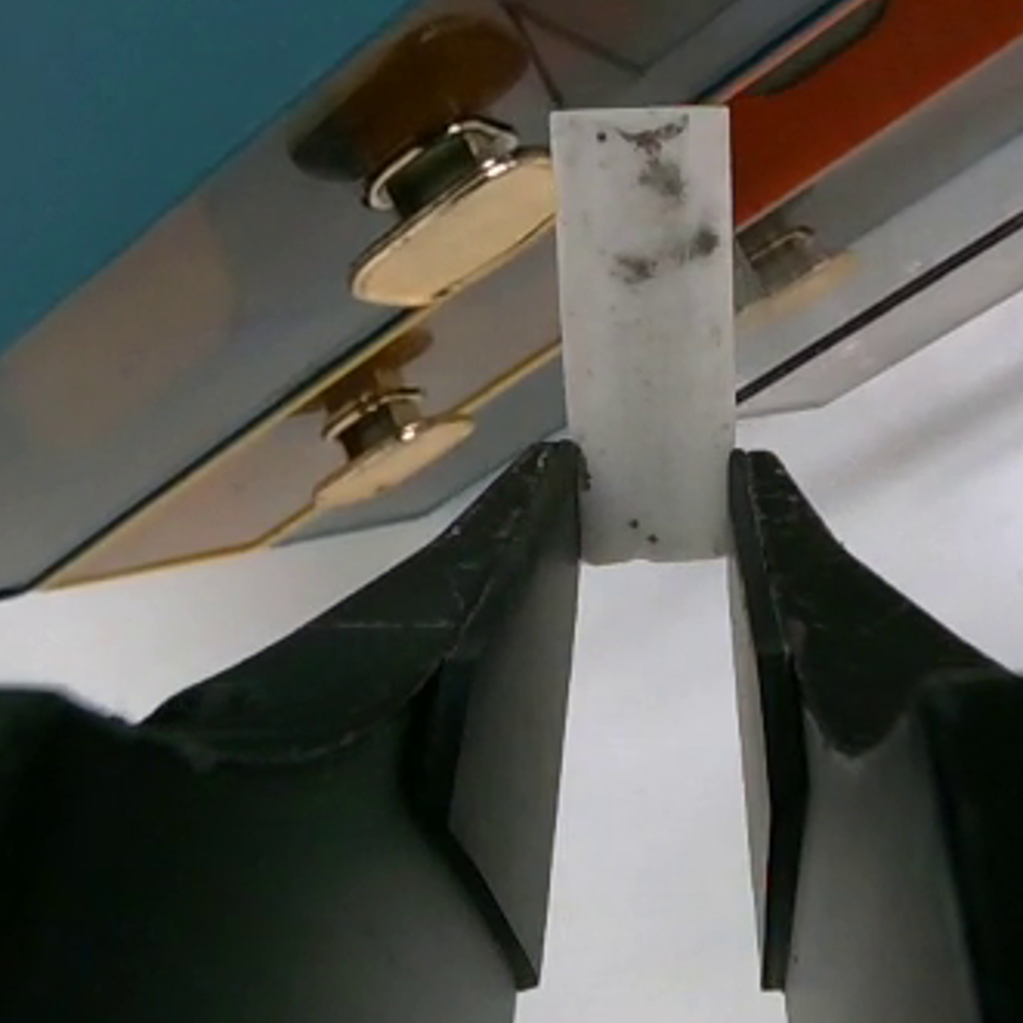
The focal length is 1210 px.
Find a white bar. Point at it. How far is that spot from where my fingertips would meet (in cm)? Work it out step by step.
Where the fingertips would meet: pixel (647, 474), depth ~ 14.9 cm
White bar: pixel (641, 171), depth ~ 13.3 cm
Forward = object depth - fingertip depth = 13.3 - 14.9 = -1.6 cm
Right of the fingertips ~ 0.0 cm
Down from the fingertips ~ -3.5 cm
Distance = sqrt(forward**2 + right**2 + down**2) = sqrt((-1.6)**2 + 0.0**2 + (-3.5)**2) = 3.8 cm
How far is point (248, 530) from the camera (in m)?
0.316
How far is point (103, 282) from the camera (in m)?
0.168
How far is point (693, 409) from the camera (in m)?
0.141
